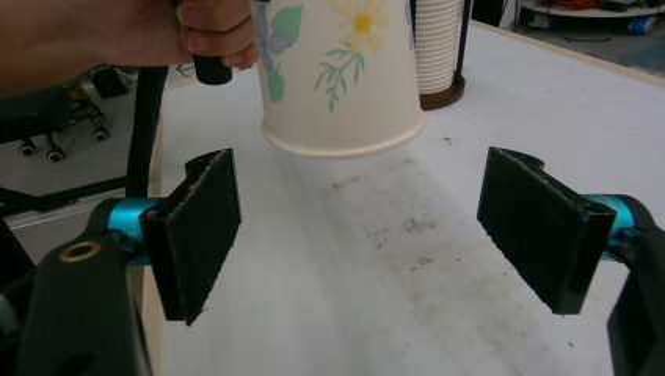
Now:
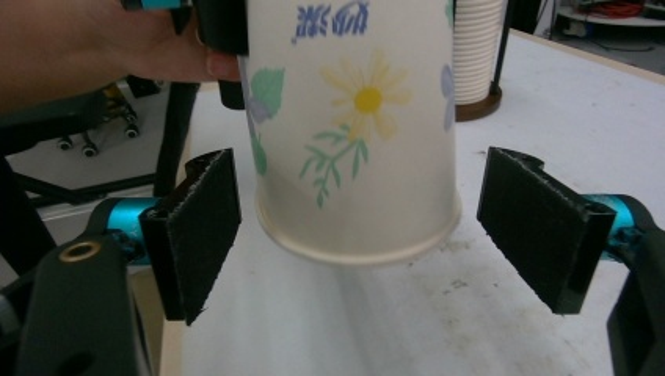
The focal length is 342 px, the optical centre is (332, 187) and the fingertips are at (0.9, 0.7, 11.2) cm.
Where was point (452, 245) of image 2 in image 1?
[419, 225]
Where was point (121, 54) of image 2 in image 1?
[95, 41]
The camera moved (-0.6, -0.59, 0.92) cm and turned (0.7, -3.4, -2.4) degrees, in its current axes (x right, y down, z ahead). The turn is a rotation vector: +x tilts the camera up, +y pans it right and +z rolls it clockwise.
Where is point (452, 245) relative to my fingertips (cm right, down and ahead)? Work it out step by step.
In image 1: (419, 225)
Lens distortion: small
With the camera's turn undone = (419, 225) rotated by (-0.7, 3.4, 2.4) degrees = (439, 234)
Shift in x = 439 - 452 = -13 px
Pixels from centre = 439 - 332 = 107 px
Depth = (focal length * move right - pixels from centre * move ahead) / shift = (342 * (-0.6) - 107 * 0.92) / (-13) = (-205.2 - 98.44) / (-13) = -303.64 / (-13) = 23.4 cm
Right of the camera = (x - centre x) * depth / focal length = (452 - 332) * 23.4 / 342 = 8.2 cm
Down from the camera = (y - centre y) * depth / focal length = (245 - 187) * 23.4 / 342 = 4.0 cm
From the fingertips = (right, down, depth) - fingertips = (8.2, 4.0, 23.4) - (0.9, 0.7, 11.2) = (7.3, 3.3, 12.2) cm
Between the fingers? no
